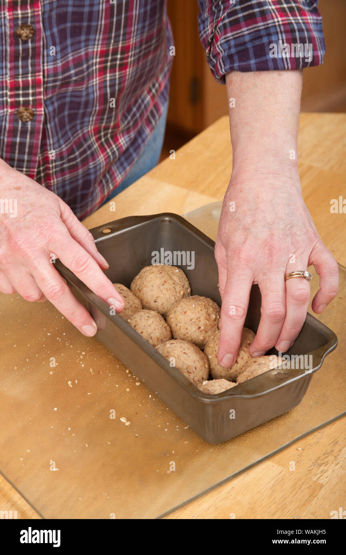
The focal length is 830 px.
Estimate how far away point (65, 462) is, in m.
0.719
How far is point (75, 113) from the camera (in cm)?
94.5
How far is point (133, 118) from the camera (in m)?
1.044
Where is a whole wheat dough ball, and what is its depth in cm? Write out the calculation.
Pixel: (160, 287)
Edges: (131, 290), (189, 284)
Apparent size = √((189 - 131)² + (290 - 284)²) = 58 px
Real size ≈ 6.1 cm
Distance from the camera = focal length · real size / apparent size = 830 · 6.1 / 58 = 87.3 cm
